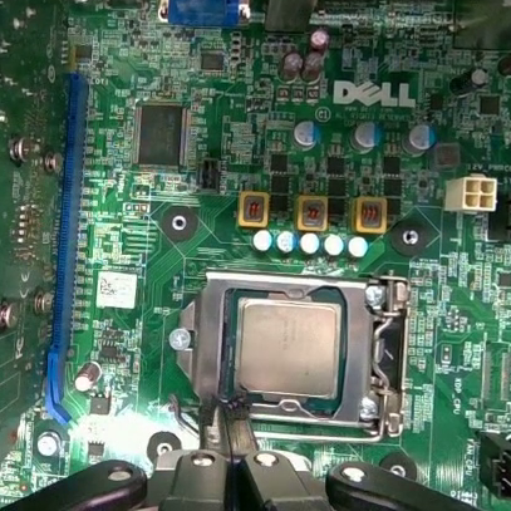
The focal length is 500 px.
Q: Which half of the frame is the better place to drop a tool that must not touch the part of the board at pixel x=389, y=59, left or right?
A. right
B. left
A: B. left
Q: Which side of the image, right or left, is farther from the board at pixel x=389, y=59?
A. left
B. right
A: A. left
